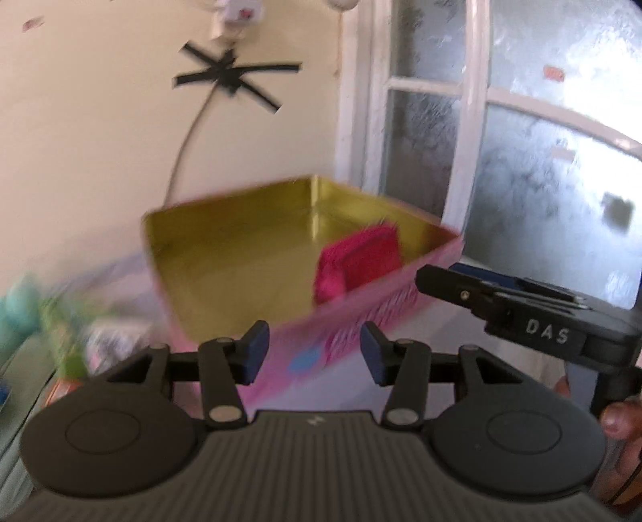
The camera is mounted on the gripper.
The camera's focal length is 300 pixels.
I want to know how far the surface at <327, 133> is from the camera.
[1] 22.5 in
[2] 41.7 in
1
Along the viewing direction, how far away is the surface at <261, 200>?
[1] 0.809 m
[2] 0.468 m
2
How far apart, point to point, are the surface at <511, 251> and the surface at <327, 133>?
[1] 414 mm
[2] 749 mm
1
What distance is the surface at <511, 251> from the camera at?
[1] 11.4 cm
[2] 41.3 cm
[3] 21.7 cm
2
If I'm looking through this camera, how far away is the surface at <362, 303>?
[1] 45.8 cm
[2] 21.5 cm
2
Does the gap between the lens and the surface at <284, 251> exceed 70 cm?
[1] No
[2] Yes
1
